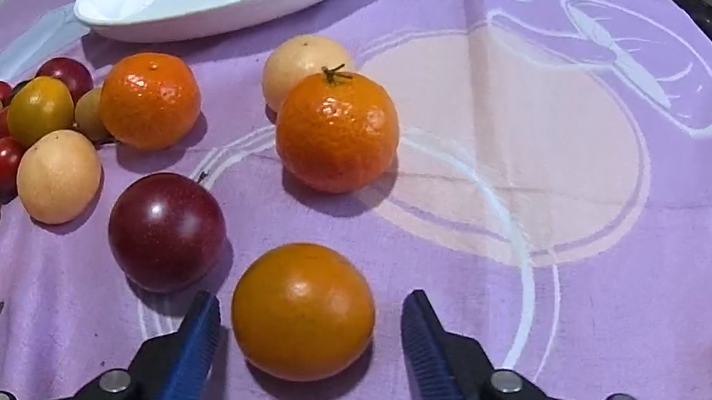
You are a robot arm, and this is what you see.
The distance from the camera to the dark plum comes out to 12.3 cm.
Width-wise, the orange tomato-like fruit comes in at 3.9 cm.
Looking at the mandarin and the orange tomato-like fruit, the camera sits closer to the orange tomato-like fruit.
